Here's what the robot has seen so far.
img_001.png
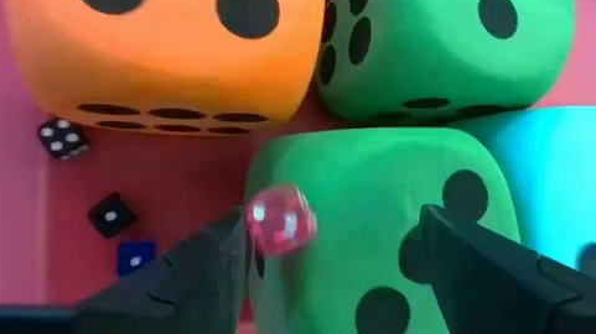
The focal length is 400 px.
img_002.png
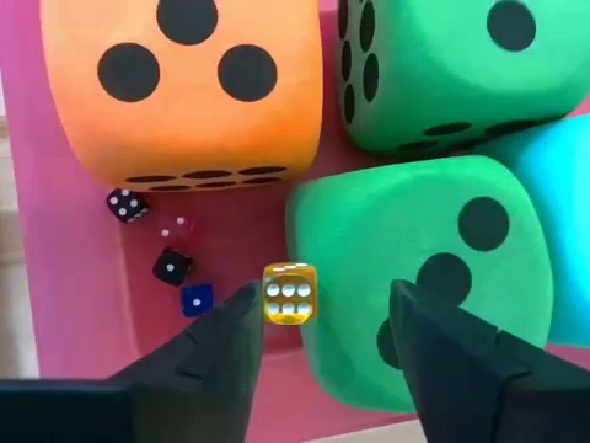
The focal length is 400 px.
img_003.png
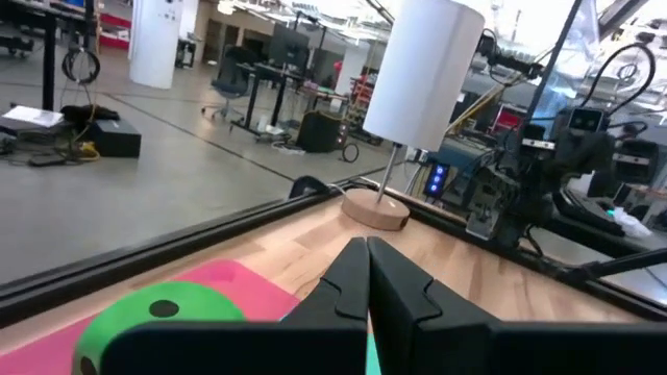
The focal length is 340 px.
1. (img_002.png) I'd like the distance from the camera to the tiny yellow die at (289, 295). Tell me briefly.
Somewhere near 4.4in.
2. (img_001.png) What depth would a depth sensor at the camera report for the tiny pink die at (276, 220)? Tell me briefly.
I'd say 4.0in.
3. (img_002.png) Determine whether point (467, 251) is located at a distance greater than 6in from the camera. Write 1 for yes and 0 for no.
0
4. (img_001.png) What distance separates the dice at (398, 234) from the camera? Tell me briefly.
Looks like 4.5in.
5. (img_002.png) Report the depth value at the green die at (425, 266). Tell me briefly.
Roughly 4.7in from the viewpoint.
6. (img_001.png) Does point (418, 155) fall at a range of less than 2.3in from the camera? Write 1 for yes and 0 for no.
0
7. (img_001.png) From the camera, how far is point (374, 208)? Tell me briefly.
About 4.4in.
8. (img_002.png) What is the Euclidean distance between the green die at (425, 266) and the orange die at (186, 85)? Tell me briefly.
Close to 3.4in.
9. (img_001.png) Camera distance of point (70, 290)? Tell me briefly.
The depth is 6.3in.
